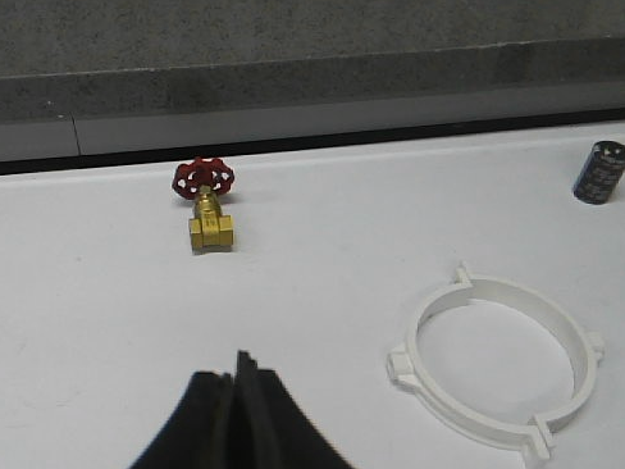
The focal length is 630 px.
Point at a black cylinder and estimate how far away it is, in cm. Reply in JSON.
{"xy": [610, 158], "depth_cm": 49.8}
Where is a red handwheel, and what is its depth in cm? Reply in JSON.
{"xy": [211, 173], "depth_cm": 51.9}
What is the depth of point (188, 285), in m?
0.48
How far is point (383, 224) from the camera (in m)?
0.52
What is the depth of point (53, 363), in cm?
43.0
